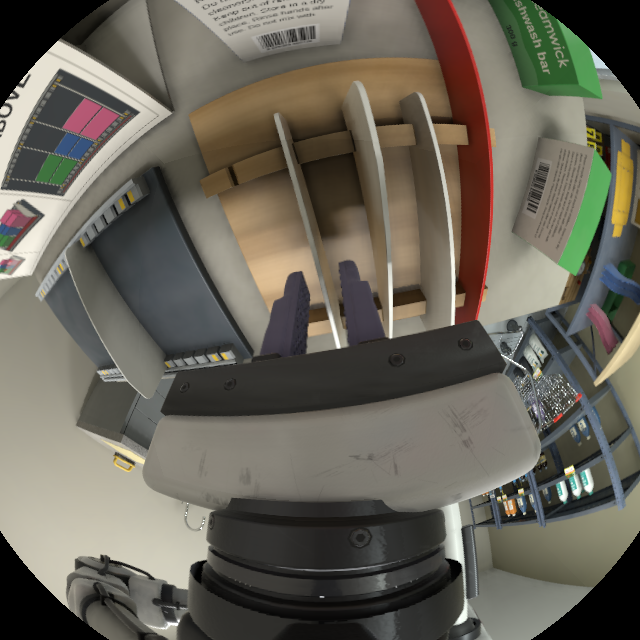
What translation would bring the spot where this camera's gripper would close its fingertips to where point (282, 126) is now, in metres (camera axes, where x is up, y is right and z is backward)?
(0.079, -0.023, 0.056)

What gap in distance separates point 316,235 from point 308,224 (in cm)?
2.5

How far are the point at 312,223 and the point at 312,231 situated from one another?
0.041 ft

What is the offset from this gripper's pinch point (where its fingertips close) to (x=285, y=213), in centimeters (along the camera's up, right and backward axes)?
(5.5, -2.9, -1.3)

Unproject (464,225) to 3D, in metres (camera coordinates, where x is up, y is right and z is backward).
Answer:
(0.080, 0.122, -0.157)

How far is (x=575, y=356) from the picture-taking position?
1.06 metres

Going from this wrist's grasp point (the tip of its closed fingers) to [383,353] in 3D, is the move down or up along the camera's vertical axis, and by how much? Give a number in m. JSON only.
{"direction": "down", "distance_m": 0.036}

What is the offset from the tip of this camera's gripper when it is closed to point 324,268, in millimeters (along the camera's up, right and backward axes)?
(8, 1, -3)

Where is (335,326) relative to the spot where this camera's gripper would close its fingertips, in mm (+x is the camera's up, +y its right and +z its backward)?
(-31, 8, -1)

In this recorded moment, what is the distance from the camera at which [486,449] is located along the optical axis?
33 mm

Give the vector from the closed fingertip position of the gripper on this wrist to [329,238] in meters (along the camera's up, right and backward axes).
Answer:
(0.038, 0.005, -0.027)

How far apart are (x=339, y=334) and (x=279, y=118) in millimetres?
147

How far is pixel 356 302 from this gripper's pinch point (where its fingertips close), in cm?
5.2

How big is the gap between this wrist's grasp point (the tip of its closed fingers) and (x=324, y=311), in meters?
0.07

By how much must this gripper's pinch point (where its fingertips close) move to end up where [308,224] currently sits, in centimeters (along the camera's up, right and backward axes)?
(2.6, -0.9, 2.9)

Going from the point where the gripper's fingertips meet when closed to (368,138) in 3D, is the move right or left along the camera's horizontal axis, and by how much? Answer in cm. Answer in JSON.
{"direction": "right", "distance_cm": 2.0}

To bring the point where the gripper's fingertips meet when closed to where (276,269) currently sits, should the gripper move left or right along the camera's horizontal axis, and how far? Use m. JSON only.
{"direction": "left", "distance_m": 0.040}

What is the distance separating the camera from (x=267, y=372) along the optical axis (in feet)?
0.22

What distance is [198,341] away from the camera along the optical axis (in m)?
0.25

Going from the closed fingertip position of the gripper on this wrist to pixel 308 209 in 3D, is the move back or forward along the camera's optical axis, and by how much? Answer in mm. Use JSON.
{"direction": "back", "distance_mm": 19}
